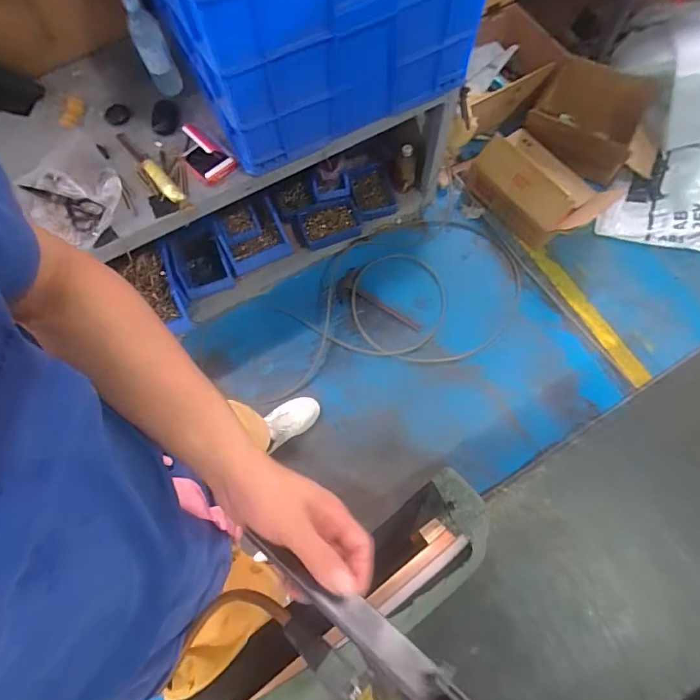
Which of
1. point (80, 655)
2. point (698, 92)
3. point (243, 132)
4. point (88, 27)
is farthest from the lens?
point (698, 92)

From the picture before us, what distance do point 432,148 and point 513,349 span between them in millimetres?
695

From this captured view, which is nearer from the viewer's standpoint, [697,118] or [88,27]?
[88,27]

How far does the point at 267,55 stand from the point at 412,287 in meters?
0.852

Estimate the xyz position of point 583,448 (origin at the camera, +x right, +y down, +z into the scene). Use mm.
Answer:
(557, 235, 1046)

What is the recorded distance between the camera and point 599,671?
2.749ft

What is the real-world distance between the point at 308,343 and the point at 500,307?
2.177ft

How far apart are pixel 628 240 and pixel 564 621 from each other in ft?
4.129

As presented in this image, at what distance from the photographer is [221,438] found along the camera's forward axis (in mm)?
352

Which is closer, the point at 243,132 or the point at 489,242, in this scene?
the point at 243,132

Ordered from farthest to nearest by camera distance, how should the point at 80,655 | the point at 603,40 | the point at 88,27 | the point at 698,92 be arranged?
the point at 603,40 > the point at 698,92 > the point at 88,27 > the point at 80,655

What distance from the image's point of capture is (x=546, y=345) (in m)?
1.434

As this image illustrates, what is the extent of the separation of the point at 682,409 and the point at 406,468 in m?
0.700

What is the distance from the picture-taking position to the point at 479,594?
0.946 metres

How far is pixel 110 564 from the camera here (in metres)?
0.322

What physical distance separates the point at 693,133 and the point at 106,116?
1842 millimetres

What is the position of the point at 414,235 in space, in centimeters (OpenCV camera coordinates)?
(23.1, -40.7, 156.8)

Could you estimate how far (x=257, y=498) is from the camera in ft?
1.125

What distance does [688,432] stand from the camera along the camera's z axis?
1046 mm

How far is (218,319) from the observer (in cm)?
146.5

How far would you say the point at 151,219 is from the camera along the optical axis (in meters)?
1.008

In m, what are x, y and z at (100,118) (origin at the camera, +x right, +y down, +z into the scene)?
(-0.628, -0.586, 1.129)
